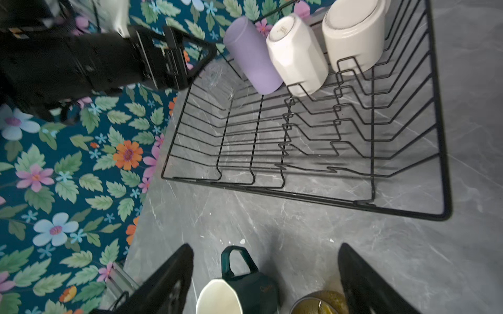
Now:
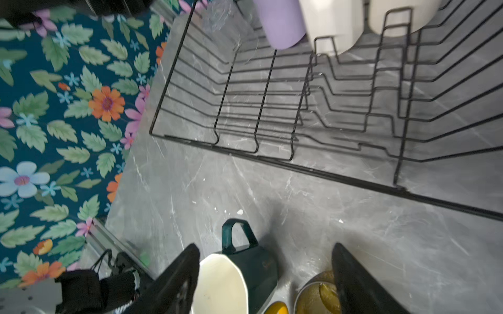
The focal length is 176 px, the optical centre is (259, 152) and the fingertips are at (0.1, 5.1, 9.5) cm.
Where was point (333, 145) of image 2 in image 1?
[315, 170]
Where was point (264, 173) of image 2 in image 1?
[261, 202]
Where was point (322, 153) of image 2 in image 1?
[309, 178]
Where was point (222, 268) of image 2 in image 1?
[225, 296]
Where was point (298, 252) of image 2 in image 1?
[296, 276]
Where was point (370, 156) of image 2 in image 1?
[350, 177]
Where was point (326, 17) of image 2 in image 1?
[292, 70]
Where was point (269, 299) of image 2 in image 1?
out of view
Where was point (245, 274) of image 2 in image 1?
[241, 297]
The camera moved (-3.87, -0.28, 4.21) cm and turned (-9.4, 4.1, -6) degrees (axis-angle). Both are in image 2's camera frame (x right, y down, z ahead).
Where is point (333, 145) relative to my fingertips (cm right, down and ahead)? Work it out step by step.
In image 1: (315, 170)
Lens distortion: small
With the camera's turn undone = (315, 170) rotated by (9.4, -4.1, 6) degrees = (301, 146)
Shift in x = 301 - 333 = -32 px
Pixels from centre = 301 - 259 = 42 px
Depth = (focal length * move right - pixels from centre * move ahead) / shift = (176 * (-3.87) - 42 * 4.21) / (-32) = (-681.12 - 176.82) / (-32) = -857.94 / (-32) = 26.8 cm
Right of the camera = (x - centre x) * depth / focal length = (333 - 259) * 26.8 / 176 = 11.3 cm
Down from the camera = (y - centre y) * depth / focal length = (145 - 152) * 26.8 / 176 = -1.1 cm
From the fingertips = (right, down, depth) - fingertips = (11.3, -1.1, 26.8) - (0.1, 5.1, 9.5) = (11.2, -6.2, 17.3) cm
Between the fingers? no
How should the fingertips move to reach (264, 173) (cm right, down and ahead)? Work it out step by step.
In image 1: (261, 202)
Lens distortion: small
With the camera's turn undone = (261, 202) rotated by (9.4, -4.1, 6) degrees = (245, 171)
Shift in x = 245 - 264 = -19 px
Pixels from centre = 245 - 259 = -14 px
Depth = (focal length * move right - pixels from centre * move ahead) / shift = (176 * (-3.87) - (-14) * 4.21) / (-19) = (-681.12 - (-58.94)) / (-19) = -622.18 / (-19) = 32.7 cm
Right of the camera ≈ 1.0 cm
Down from the camera ≈ 3.5 cm
From the fingertips = (right, down, depth) - fingertips = (1.0, 3.5, 32.7) - (0.1, 5.1, 9.5) = (0.9, -1.6, 23.2) cm
Between the fingers? no
